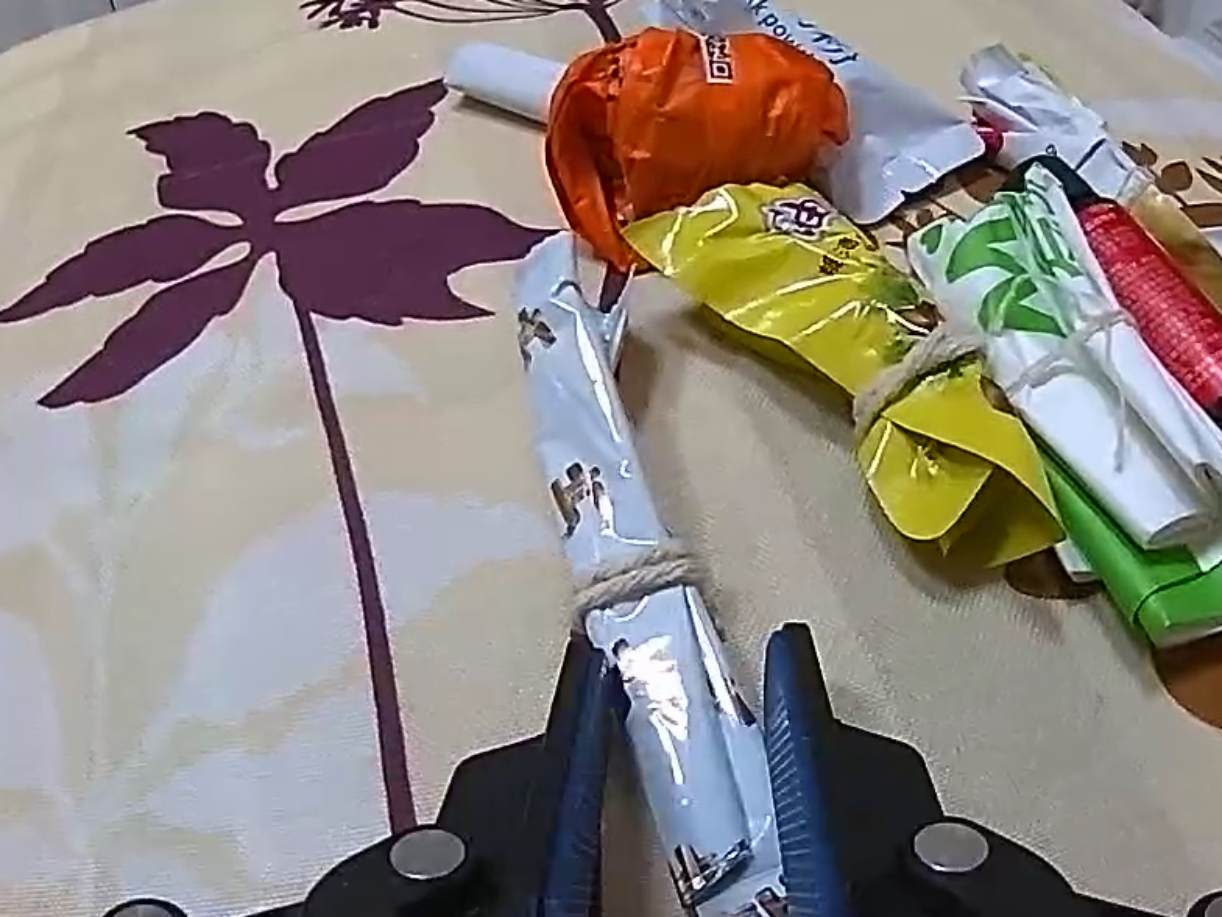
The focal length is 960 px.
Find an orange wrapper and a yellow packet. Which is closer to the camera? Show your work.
Orange wrapper: at (667, 114), depth ≈ 16.8 cm
Yellow packet: at (953, 465), depth ≈ 13.7 cm
Compare the depths: 13.7 < 16.8
Closer to the camera: yellow packet
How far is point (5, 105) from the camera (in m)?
0.258
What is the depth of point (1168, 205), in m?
0.179
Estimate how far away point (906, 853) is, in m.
0.078
